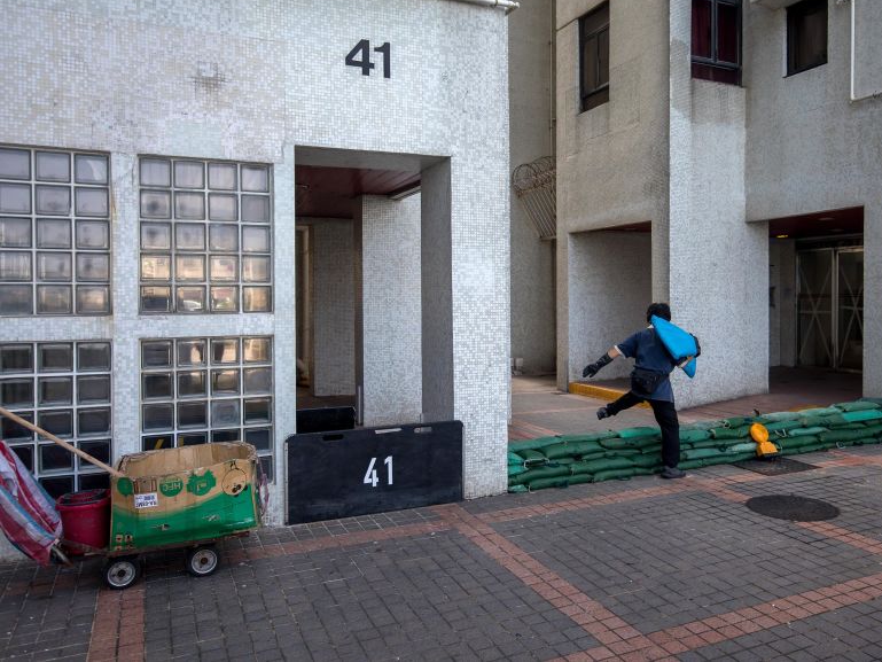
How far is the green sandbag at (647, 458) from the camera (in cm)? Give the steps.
Edge pixels: (626, 458), (662, 457)
Actual size ≈ 38.8 cm
Size in the image = √((662 − 626)² + (458 − 457)²) = 36 px
Focal length ≈ 760 px
Distance = focal length × actual size ÷ size in the image = 760 × 38.8 ÷ 36 = 819.1 cm
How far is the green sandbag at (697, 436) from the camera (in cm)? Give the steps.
Edge pixels: (679, 436), (710, 432)
Actual size ≈ 35.5 cm
Size in the image = √((710 − 679)² + (436 − 432)²) = 31 px
Distance = focal length × actual size ÷ size in the image = 760 × 35.5 ÷ 31 = 870.3 cm
